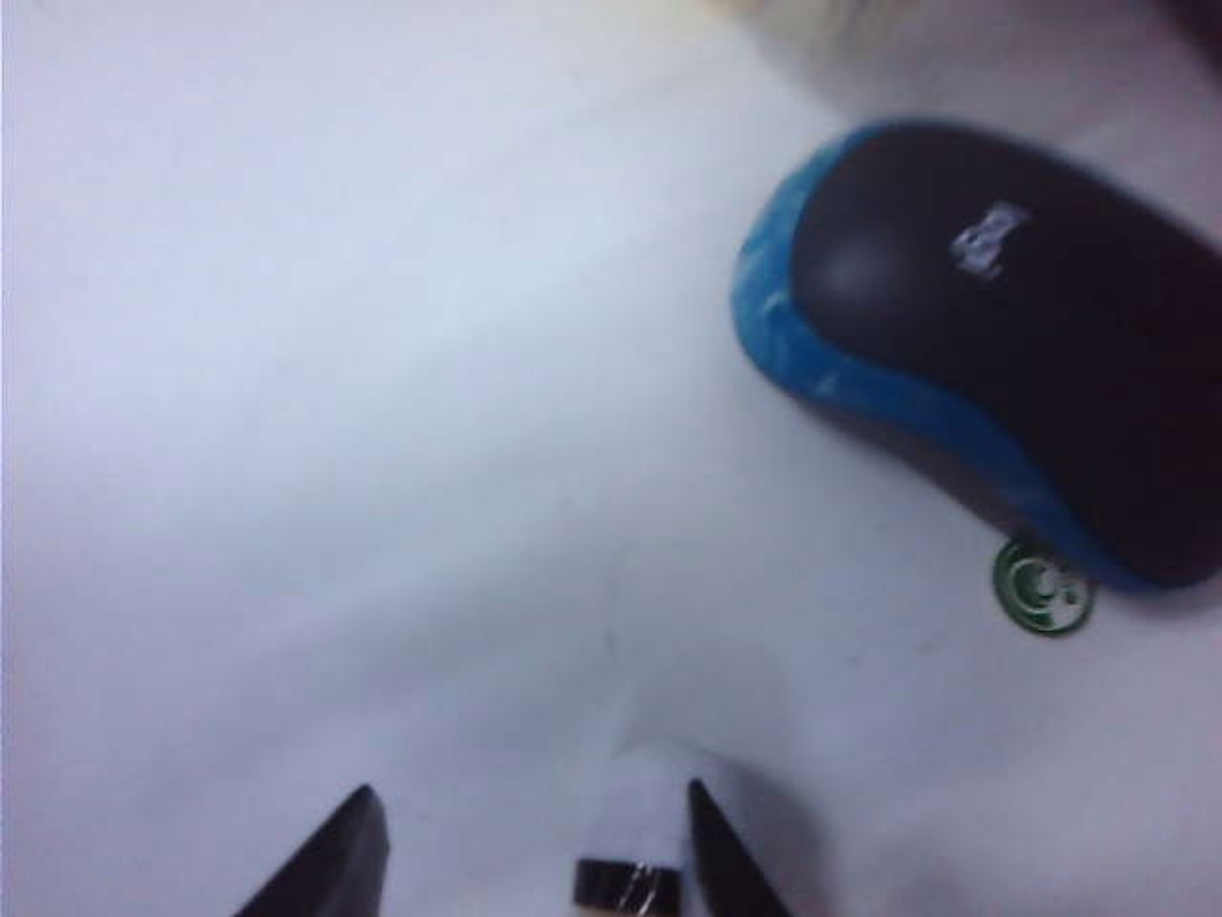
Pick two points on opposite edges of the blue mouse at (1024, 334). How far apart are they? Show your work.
Physical size: about 4.6 cm
Edge pixels: (951, 456), (1113, 187)
Size in pixels = sqrt((1113 - 951)^2 + (456 - 187)^2) = 314 px
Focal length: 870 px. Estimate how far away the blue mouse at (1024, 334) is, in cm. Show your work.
Depth = focal length * physical size / size in pixels = 870 * 4.6 / 314 = 12.7 cm
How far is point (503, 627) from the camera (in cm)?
15.0
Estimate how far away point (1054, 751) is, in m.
0.146
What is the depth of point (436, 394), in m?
0.159
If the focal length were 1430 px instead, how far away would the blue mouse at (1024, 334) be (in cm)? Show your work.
Depth = focal length * physical size / size in pixels = 1430 * 4.6 / 314 = 20.9 cm
